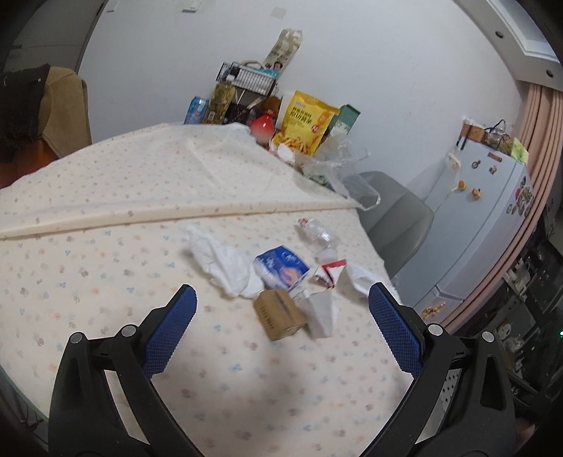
the blue wrapper @ (282, 269) z distance from camera:
251 mm.
the yellow snack bag @ (306, 123) depth (from camera):
816 mm.
camera-to-crumpled white tissue @ (225, 260) distance:
199 mm.
the flowered tablecloth @ (106, 281) range from camera:
148 mm.
